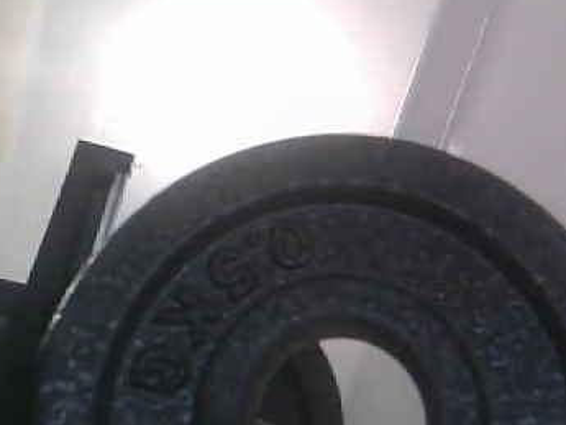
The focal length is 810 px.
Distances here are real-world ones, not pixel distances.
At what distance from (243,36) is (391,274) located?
1.124 feet

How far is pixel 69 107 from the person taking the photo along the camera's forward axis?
2.247ft

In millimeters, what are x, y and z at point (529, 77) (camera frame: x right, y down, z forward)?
(75, -41, 243)

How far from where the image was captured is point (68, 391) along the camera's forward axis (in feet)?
0.300

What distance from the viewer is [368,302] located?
0.095 metres

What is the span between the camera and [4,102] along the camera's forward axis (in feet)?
3.052

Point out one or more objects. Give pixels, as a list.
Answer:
- plate (340, 381)

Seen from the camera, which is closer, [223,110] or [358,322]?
[358,322]

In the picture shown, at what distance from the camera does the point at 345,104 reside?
32.6 centimetres

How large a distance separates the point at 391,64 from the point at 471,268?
21.9cm

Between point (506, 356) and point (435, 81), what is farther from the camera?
point (435, 81)

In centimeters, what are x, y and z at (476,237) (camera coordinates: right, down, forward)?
(2.3, 0.3, 9.7)

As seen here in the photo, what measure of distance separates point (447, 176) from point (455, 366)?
0.023 metres

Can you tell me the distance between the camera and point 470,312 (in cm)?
9.4

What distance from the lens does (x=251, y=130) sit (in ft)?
1.286

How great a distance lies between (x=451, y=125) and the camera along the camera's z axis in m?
0.268

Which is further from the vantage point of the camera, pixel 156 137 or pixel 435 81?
pixel 156 137

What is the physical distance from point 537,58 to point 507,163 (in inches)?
1.30
